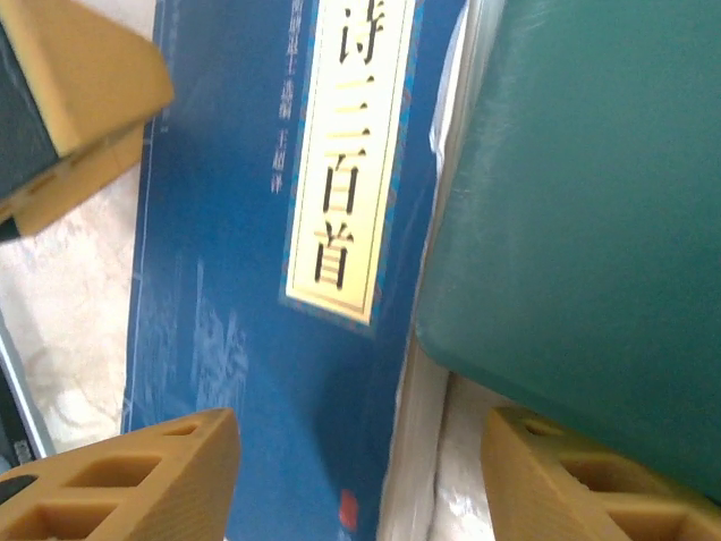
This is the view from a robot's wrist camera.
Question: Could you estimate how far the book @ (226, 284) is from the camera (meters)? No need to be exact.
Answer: 0.14

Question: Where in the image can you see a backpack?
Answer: Backpack not visible.

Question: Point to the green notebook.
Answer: (587, 216)

